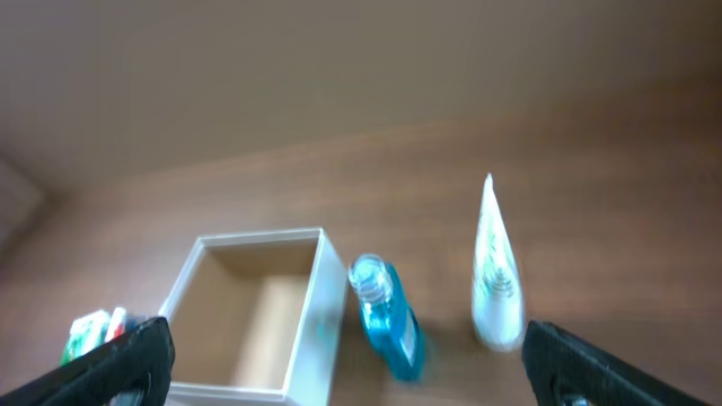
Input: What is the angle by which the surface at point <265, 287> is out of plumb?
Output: ~89 deg.
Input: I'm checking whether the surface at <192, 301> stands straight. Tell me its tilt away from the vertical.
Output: ~0 deg.
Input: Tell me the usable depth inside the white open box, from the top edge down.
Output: ~10.1 cm.
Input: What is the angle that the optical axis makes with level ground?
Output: ~45 deg.
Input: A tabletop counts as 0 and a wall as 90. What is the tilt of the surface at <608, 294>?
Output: ~0 deg.
